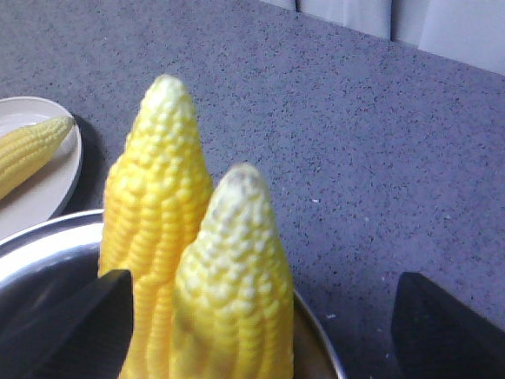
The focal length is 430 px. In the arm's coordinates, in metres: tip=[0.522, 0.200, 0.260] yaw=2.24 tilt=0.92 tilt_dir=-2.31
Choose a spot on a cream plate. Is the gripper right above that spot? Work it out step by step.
Cream plate: at (43, 196)
Spot straight below the gripper: (275, 316)
Offset right in the picture ≈ -0.251 m
Offset up in the picture ≈ 0.170 m
Picture right, in the arm's axes = (cos(yaw), sin(yaw)) = (cos(2.24), sin(2.24)) = (-0.620, 0.784)
Picture up, in the arm's axes = (-sin(yaw), cos(yaw)) = (-0.784, -0.620)
Move = offset right × picture right + offset up × picture up = -0.251 × (-0.620, 0.784) + 0.170 × (-0.784, -0.620) = (0.022, -0.302) m
Goal = tip + move = (0.522, 0.200) + (0.022, -0.302) = (0.544, -0.102) m
Length of the move = √(0.022² + (-0.302)²) = 0.303 m
Lined up (within 0.02 m)? 0.303 ≥ 0.02, so no
